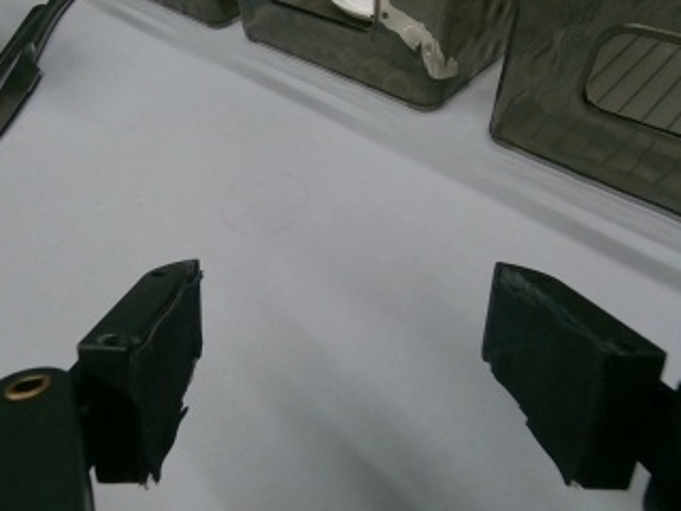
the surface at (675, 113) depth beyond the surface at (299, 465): 0.082 m
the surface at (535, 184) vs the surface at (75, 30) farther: The surface at (75, 30)
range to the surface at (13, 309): 0.177 m
